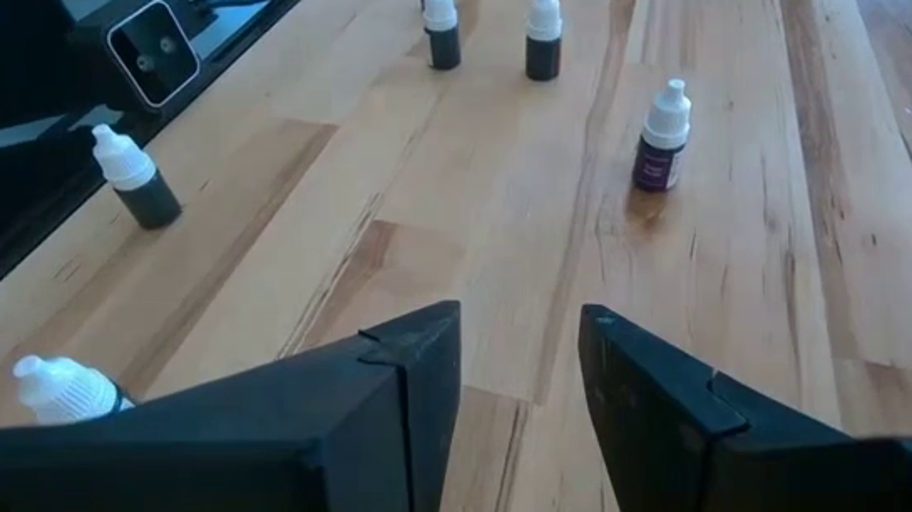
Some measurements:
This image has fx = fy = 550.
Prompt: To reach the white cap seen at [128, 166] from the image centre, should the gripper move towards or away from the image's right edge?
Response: away from

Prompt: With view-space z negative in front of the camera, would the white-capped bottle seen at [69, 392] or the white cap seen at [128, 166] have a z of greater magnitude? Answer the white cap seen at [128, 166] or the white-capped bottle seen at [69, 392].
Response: the white cap

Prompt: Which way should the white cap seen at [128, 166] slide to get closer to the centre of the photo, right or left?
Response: right

